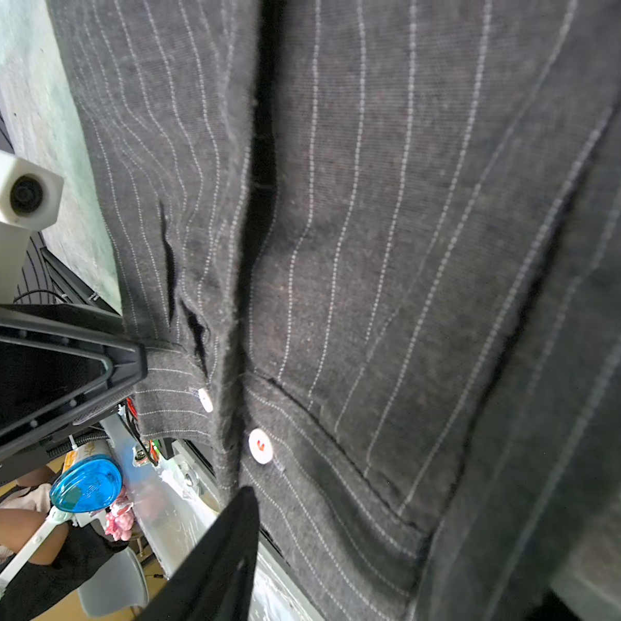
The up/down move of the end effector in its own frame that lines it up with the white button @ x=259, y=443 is 2.2 cm down.
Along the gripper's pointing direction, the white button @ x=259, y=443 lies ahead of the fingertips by 4.1 cm.
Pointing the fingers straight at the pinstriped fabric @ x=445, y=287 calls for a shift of 2.0 cm to the right and 6.0 cm up.
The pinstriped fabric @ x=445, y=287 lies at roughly 6.8 cm from the camera.
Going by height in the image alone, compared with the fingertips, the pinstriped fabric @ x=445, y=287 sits higher.
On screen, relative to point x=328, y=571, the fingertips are higher.
